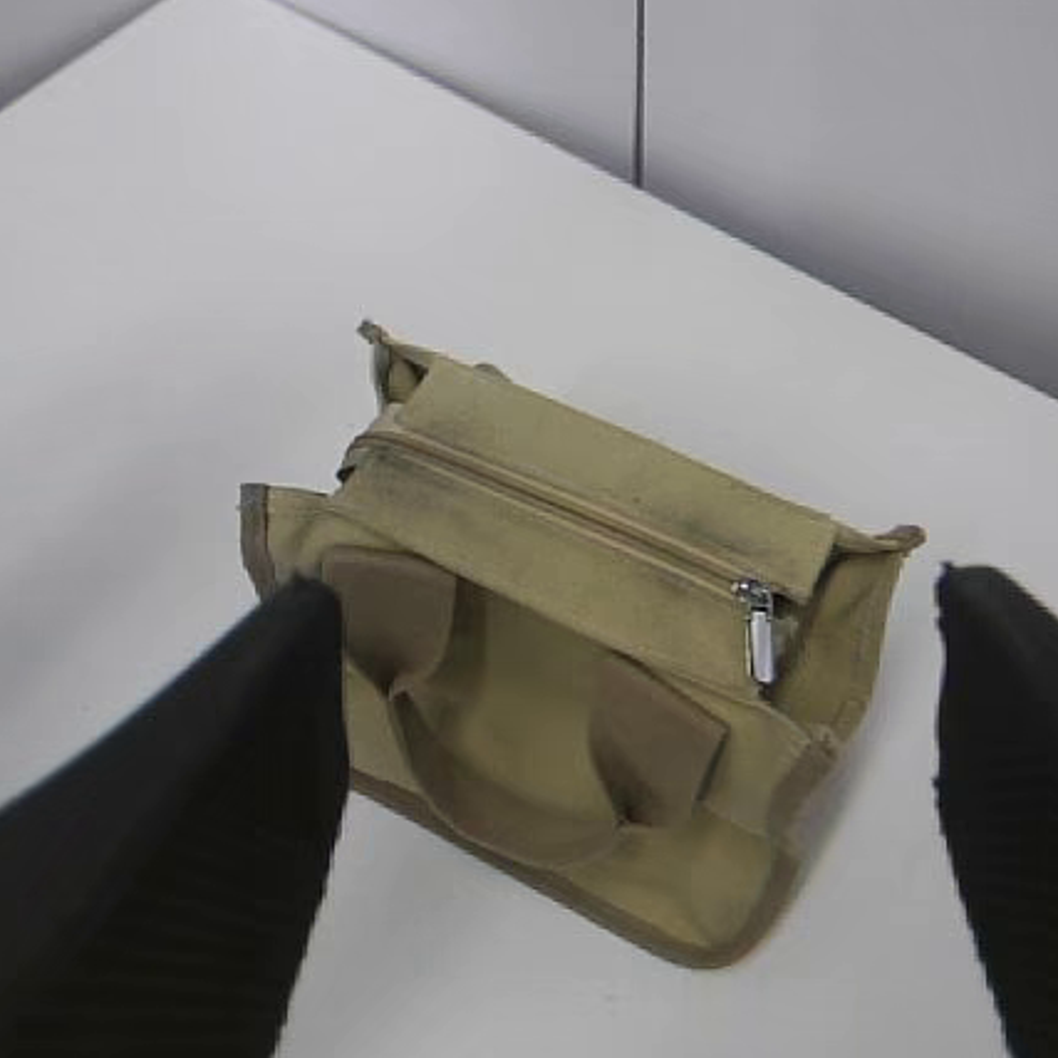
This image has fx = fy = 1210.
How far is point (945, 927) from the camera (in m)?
0.557
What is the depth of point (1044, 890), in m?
0.093
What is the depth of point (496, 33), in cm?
81.3
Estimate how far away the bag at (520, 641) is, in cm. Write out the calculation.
Physical span ≈ 24.2 cm
Edge pixels: (241, 535), (839, 762)
Span in pixels = √((839 - 241)² + (762 - 535)²) = 640 px
Depth = focal length · physical span / span in pixels = 1210 · 24.2 / 640 = 45.8 cm
